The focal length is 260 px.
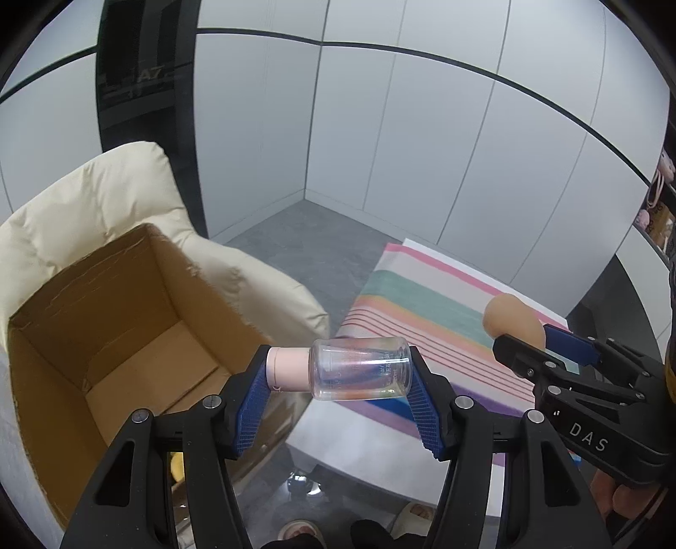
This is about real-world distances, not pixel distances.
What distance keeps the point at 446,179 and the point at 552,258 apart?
680 mm

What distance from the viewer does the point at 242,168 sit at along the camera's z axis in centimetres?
108.0

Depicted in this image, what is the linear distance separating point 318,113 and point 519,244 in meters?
1.277

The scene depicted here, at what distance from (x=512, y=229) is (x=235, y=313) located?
128.3 cm

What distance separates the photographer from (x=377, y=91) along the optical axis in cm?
99.2

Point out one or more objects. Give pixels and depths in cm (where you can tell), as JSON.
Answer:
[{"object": "cream padded armchair", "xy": [97, 202]}, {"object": "small bottle", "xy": [359, 373], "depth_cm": 9.6}, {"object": "open brown cardboard box", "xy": [105, 330]}]

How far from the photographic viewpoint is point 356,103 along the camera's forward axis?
1089 millimetres

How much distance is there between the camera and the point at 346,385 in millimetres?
96

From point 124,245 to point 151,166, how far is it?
8.67 inches

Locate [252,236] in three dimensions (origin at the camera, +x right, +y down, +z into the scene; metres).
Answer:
(-0.438, -0.261, 1.307)

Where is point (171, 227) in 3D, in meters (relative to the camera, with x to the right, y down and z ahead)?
(-0.321, -0.114, 0.425)

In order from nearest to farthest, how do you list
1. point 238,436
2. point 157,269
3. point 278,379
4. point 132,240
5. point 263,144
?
point 238,436, point 278,379, point 132,240, point 157,269, point 263,144

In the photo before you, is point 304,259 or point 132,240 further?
point 304,259

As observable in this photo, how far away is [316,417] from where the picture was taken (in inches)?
12.43

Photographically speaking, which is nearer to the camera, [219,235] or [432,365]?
[432,365]

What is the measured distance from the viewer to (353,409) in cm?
33.0

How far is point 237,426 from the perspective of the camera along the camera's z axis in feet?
0.213

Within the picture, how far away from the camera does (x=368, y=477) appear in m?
0.263
